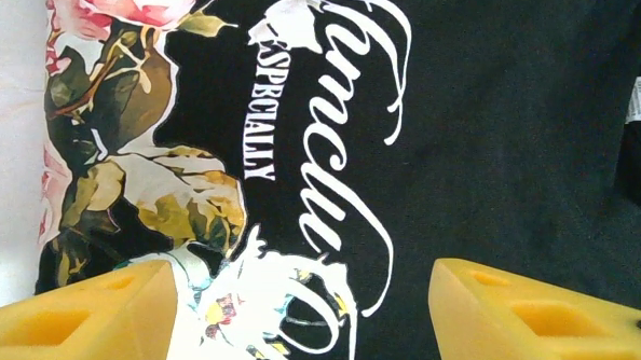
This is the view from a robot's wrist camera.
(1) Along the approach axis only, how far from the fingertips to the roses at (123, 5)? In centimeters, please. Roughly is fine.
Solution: 6 cm
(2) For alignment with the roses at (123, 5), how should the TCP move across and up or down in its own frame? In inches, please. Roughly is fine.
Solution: left by 2 in; up by 2 in
